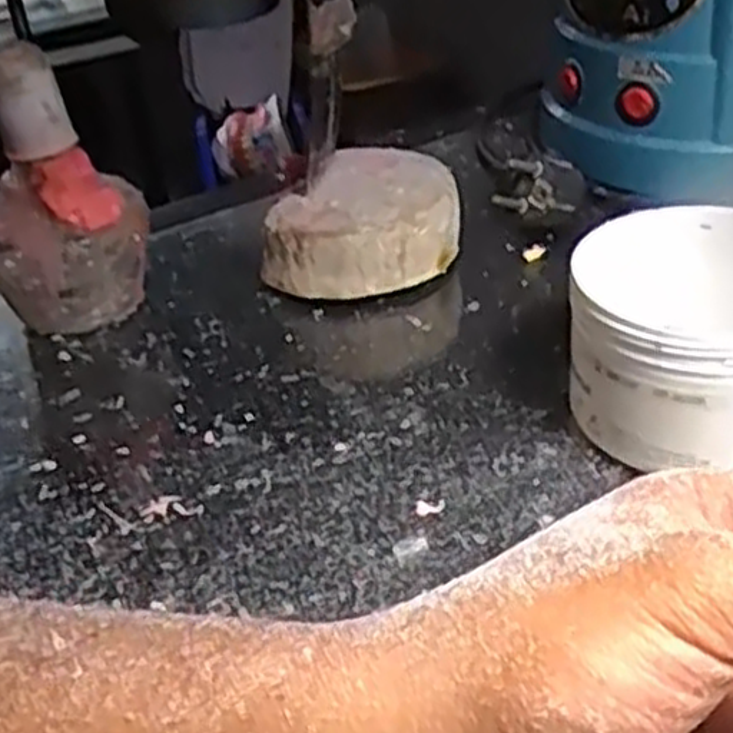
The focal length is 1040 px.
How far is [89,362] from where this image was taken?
0.450 meters

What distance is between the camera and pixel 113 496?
37.1cm

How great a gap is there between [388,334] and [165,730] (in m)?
0.270

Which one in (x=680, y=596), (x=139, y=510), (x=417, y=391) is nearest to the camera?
(x=680, y=596)

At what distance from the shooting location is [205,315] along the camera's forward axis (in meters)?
0.471

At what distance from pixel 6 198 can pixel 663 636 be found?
34.9cm

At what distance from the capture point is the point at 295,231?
0.454 m

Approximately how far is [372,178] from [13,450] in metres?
0.202

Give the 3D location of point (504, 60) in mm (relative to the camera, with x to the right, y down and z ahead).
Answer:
(143, -317, 1071)

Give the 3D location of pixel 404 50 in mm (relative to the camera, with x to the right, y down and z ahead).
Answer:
(37, -304, 997)

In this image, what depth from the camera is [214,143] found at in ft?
3.049

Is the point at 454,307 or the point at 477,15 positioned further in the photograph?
the point at 477,15

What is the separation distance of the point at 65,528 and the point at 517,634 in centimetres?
21.2

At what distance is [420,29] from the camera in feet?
3.261

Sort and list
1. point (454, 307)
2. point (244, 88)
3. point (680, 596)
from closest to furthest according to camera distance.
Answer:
1. point (680, 596)
2. point (454, 307)
3. point (244, 88)

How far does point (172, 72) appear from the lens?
920 millimetres

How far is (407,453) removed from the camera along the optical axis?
0.376 meters

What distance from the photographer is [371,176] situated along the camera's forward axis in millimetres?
488

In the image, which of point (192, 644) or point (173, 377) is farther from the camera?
point (173, 377)

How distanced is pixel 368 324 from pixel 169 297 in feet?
0.315

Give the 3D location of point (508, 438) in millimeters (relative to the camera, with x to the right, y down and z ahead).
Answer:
(52, 26, 379)

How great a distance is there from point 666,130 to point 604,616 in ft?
1.211
